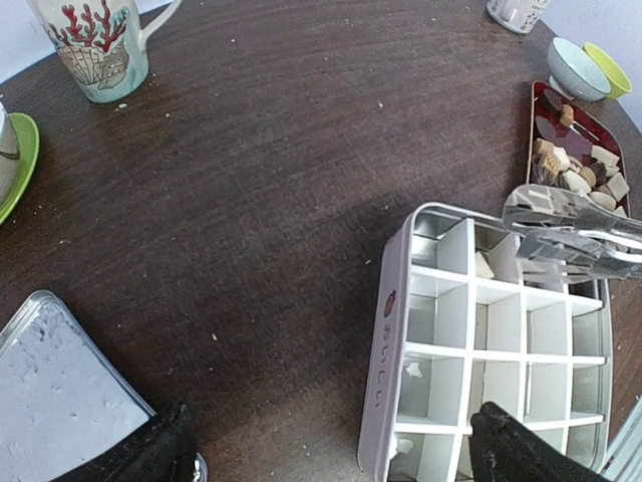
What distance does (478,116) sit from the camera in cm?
32.2

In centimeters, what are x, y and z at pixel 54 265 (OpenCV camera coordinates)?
(-21.7, 1.1, 20.5)

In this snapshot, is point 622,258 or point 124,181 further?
point 124,181

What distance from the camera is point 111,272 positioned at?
0.699ft

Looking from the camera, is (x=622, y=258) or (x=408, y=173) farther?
(x=408, y=173)

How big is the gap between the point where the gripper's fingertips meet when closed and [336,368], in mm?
126

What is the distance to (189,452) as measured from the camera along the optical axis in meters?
0.088

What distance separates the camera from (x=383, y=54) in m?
0.334

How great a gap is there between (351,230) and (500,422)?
7.42 inches

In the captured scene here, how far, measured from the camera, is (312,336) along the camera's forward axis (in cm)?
22.1

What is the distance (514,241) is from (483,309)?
0.059 m

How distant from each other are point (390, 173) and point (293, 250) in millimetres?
107

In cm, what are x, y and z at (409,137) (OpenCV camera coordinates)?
(7.3, -10.5, 29.3)

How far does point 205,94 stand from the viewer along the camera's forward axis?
0.916ft

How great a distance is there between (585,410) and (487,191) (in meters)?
0.211

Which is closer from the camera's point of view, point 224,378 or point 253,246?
point 224,378

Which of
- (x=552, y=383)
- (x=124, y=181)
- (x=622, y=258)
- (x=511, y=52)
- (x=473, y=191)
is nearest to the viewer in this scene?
(x=622, y=258)

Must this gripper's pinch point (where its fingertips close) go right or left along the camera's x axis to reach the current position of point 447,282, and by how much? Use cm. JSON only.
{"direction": "right", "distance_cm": 7.2}

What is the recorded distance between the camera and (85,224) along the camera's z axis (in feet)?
0.725

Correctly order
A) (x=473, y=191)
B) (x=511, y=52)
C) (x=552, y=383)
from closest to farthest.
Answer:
1. (x=552, y=383)
2. (x=473, y=191)
3. (x=511, y=52)

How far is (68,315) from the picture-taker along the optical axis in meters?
0.191

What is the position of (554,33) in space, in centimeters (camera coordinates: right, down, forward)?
(44.3, -42.9, 47.0)

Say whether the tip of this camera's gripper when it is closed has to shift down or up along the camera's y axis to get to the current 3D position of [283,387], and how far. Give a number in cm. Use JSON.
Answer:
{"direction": "down", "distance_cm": 3.6}

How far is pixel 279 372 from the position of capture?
21.0 cm

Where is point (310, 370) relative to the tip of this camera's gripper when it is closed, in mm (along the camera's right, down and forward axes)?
(-14, 25, 120)

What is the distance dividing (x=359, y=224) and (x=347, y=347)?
0.302 feet

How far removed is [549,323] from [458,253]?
0.095 metres
